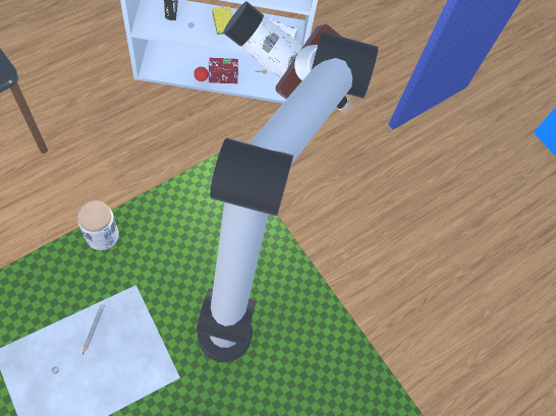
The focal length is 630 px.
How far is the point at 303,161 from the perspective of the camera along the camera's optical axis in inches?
98.15

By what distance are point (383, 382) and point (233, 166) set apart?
28.93 inches

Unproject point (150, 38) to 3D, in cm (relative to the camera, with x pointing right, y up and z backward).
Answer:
(-46.9, 62.5, -232.8)

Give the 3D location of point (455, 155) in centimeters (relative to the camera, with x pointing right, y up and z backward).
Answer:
(72.8, 21.7, -257.6)

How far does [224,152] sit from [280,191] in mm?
91

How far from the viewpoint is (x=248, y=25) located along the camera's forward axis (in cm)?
119.1

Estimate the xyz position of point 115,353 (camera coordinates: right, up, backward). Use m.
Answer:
(-0.338, -0.303, -1.328)

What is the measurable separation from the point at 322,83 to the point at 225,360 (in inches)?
25.51

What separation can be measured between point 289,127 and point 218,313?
1.379ft

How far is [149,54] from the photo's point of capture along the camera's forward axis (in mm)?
2613

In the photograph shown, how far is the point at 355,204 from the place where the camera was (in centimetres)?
243.5

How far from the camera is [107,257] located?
141.3cm

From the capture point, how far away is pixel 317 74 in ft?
3.186

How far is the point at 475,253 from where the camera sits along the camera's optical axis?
2398mm

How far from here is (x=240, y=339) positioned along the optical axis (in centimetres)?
119.0

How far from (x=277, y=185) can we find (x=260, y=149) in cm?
6.0

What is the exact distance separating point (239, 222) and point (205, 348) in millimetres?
497

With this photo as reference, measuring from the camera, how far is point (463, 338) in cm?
225.4
